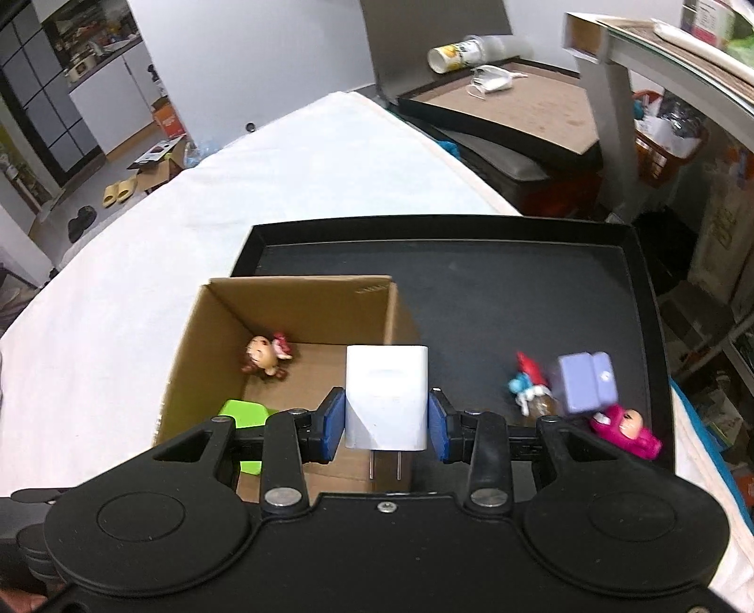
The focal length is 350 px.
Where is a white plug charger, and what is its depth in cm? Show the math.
Location: (388, 396)
Endpoints: (386, 450), (387, 345)
Span in the image = √((387 - 386)² + (450 - 345)²) = 105 px
True span ≈ 4.1 cm
Depth = focal length × true span / span in the image = 350 × 4.1 / 105 = 13.7 cm
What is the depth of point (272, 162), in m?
0.521
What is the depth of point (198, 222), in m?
0.476
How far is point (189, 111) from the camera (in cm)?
119.3
